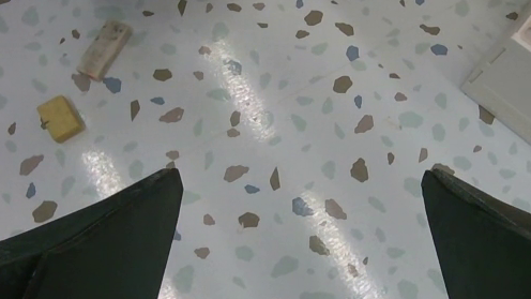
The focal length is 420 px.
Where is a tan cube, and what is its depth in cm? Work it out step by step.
Location: (61, 119)
Endpoints: (48, 101), (70, 137)
Size in the image = √((70 − 48)² + (137 − 101)²) = 42 px
True size ≈ 3.5 cm
Depth = focal length × true size / size in the image = 420 × 3.5 / 42 = 35.0 cm
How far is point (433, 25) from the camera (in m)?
0.40
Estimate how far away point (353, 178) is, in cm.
34.4
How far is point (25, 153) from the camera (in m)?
0.33
